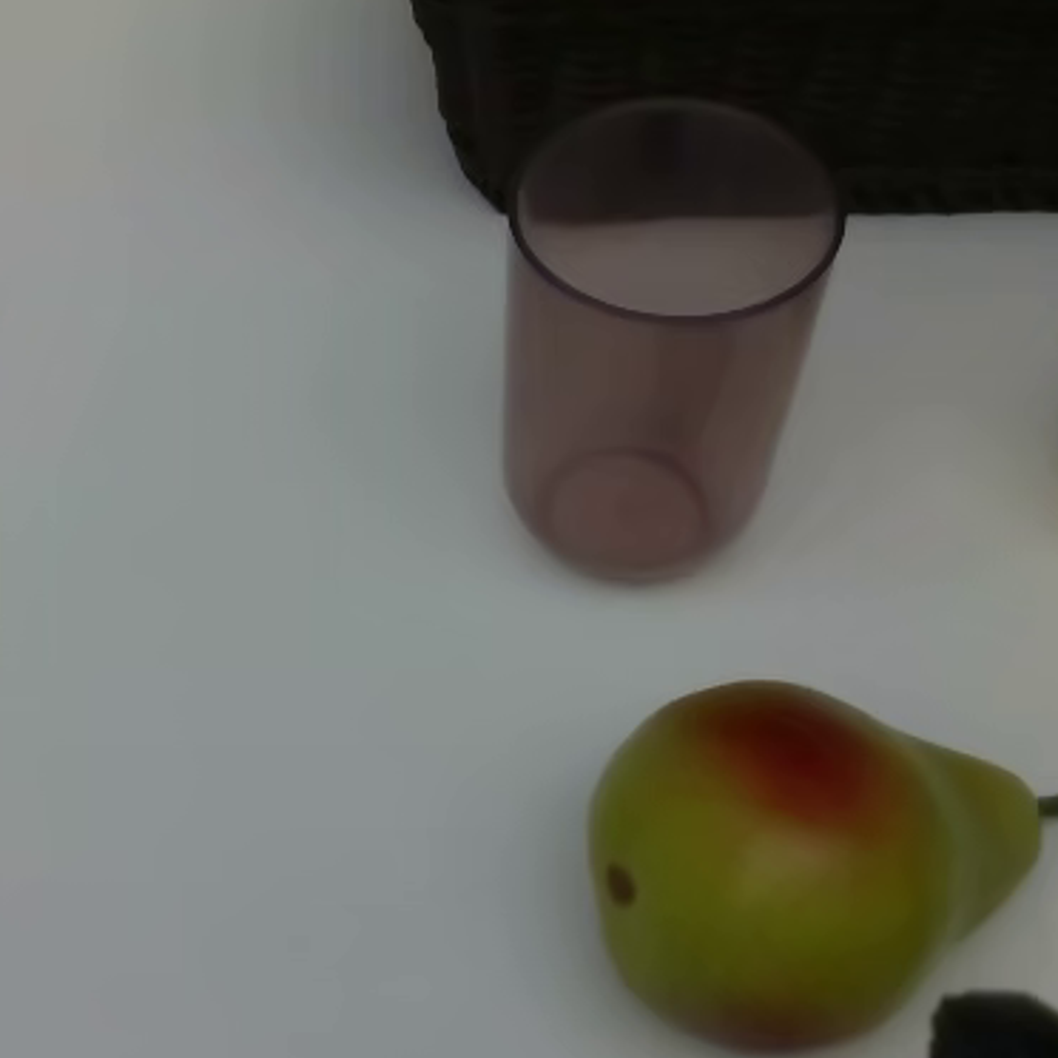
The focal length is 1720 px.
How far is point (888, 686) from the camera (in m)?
0.415
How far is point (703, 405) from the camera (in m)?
0.368
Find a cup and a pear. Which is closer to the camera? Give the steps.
Cup: at (681, 226), depth ≈ 38.9 cm
Pear: at (794, 851), depth ≈ 31.7 cm
Comparison: 31.7 < 38.9
Closer: pear
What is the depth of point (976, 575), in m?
0.434
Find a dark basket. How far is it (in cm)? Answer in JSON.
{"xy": [965, 75], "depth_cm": 45.0}
